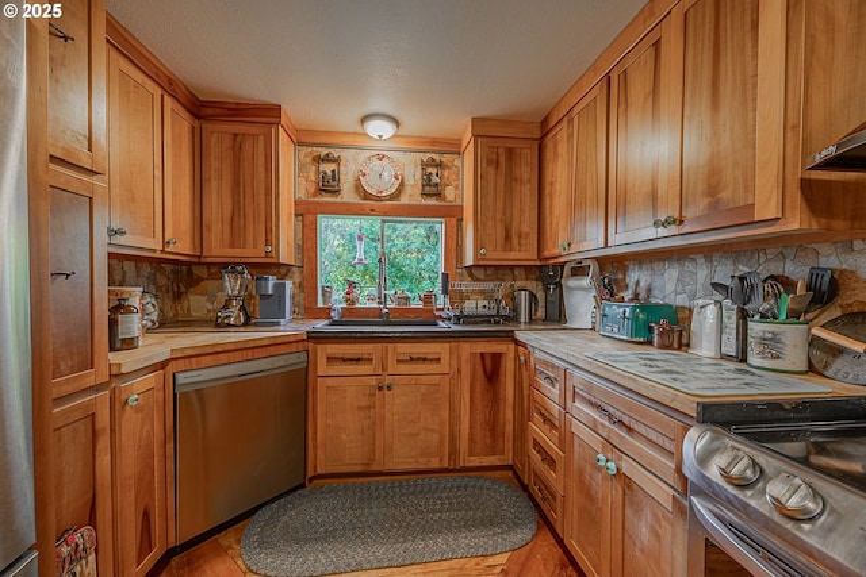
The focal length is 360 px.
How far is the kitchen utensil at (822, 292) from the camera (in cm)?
116.3
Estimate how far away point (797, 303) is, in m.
1.16
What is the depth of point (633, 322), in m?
1.69
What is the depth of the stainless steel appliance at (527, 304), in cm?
263.5
